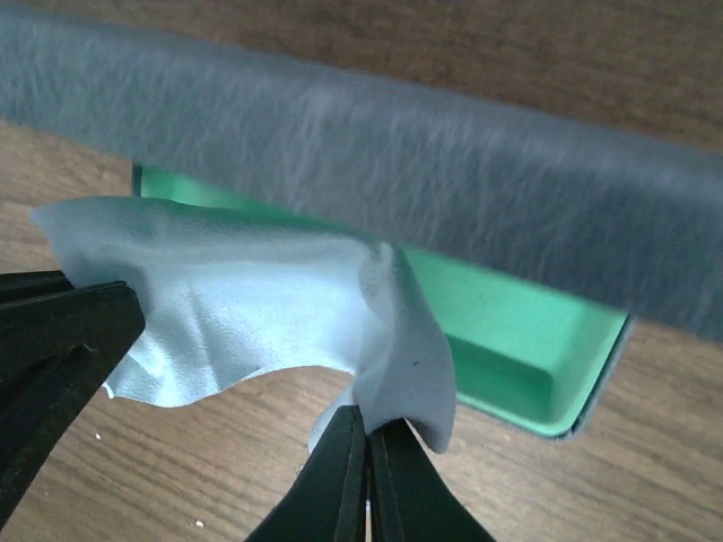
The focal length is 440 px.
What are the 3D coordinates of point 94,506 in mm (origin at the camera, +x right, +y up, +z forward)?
(-148, -131, 243)

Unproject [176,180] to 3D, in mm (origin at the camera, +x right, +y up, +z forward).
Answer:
(-67, 34, 162)

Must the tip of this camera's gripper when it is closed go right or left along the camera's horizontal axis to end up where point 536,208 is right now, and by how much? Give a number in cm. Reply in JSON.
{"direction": "right", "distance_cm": 1.9}

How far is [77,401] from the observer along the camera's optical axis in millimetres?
102

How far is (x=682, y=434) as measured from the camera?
0.130 m

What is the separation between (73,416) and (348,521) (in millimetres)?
80

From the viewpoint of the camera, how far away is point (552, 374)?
0.445ft

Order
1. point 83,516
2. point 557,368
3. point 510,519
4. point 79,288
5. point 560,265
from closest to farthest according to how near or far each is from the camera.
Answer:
point 560,265 < point 79,288 < point 557,368 < point 510,519 < point 83,516

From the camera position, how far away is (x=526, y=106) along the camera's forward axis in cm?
12.2

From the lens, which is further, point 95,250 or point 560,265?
point 95,250

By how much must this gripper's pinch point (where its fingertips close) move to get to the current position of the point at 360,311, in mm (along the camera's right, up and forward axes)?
(-1, 25, 10)

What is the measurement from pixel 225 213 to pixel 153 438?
0.155m

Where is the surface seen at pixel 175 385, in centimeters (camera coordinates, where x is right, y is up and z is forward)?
(-5.1, -3.2, 12.2)

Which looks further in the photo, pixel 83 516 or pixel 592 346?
pixel 83 516

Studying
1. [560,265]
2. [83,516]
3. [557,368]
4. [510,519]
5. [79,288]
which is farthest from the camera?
[83,516]

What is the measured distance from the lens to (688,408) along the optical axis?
0.128 m

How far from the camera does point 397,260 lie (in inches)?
3.70

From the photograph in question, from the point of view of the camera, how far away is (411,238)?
0.057 meters

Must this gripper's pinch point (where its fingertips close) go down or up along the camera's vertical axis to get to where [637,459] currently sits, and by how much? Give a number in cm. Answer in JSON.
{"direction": "down", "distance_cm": 2.5}

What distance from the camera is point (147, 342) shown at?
11.8 centimetres

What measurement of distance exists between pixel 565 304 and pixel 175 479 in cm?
19.5

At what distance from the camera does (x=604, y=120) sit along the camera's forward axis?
11.6 cm

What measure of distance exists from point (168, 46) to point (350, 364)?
3.36 inches

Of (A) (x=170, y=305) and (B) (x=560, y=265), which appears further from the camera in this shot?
(A) (x=170, y=305)

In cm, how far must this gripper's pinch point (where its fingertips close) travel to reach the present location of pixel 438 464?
8.1
